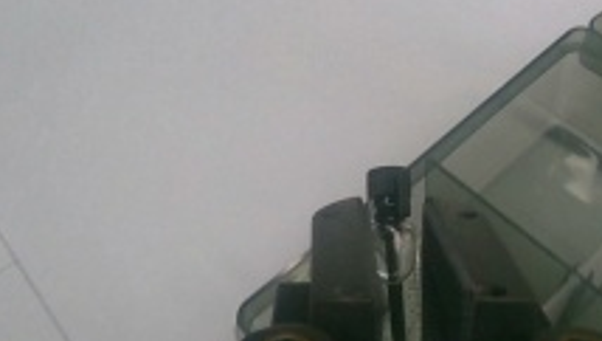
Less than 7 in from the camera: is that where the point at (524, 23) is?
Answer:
Nope.
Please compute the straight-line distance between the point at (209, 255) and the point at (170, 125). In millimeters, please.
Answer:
Approx. 60 mm.
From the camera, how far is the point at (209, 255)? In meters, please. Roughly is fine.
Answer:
Approx. 0.20 m.
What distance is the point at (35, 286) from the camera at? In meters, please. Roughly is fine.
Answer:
Approx. 0.20 m.
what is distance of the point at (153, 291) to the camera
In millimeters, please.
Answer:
Approx. 196 mm.
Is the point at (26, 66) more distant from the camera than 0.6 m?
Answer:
Nope.
